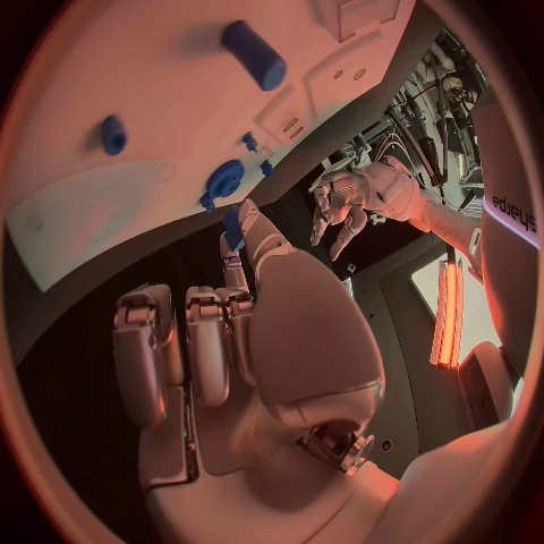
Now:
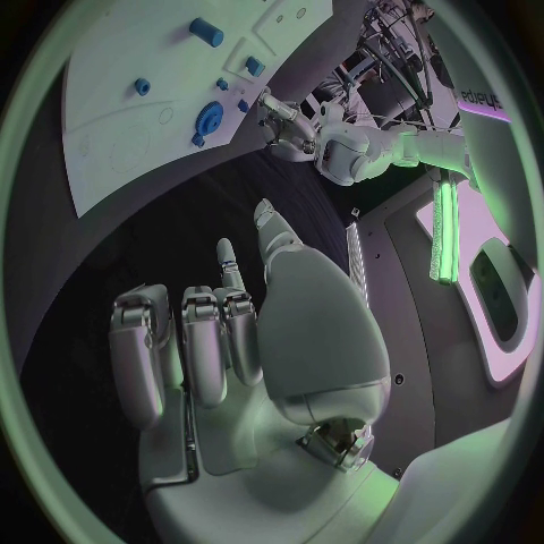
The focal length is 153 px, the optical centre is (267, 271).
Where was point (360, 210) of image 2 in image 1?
[356, 266]
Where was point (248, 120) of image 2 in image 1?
[266, 178]
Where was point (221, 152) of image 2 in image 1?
[231, 207]
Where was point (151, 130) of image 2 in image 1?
[142, 190]
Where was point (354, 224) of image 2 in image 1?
[349, 280]
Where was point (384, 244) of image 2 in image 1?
[378, 304]
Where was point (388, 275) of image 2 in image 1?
[380, 337]
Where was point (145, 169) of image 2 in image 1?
[134, 233]
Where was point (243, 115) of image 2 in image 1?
[261, 177]
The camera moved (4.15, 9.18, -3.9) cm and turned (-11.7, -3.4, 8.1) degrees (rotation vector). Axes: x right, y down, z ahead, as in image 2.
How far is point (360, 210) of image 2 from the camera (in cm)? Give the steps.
Same point in image 1: (356, 266)
Lens distortion: too large to triangulate
Depth by eye: about 258.2 cm
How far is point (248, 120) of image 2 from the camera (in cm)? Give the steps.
Same point in image 1: (266, 178)
Lens distortion: too large to triangulate
Depth by eye: about 37.2 cm
